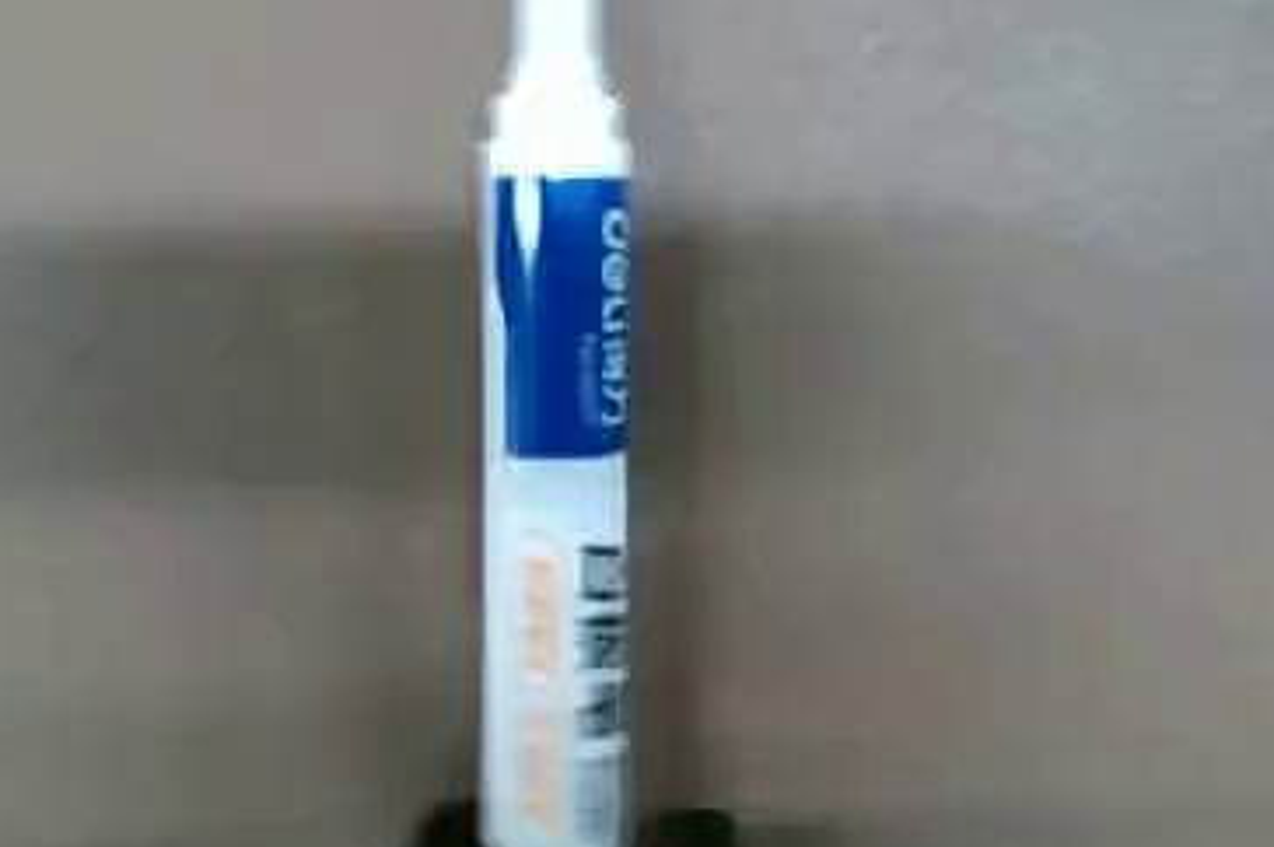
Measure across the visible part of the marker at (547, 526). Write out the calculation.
Physical size ~ 1.5 cm
Edge pixels: (480, 526), (627, 527)
Size in pixels = sqrt((627 - 480)**2 + (527 - 526)**2) = 147 px
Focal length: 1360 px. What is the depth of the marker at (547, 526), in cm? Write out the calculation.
Distance from the camera = focal length * physical size / size in pixels = 1360 * 1.5 / 147 = 13.9 cm
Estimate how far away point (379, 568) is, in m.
0.151
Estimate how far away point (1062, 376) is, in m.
0.147
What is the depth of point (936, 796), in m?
0.152
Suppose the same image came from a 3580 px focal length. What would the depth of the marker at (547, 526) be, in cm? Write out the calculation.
Distance from the camera = focal length * physical size / size in pixels = 3580 * 1.5 / 147 = 36.5 cm
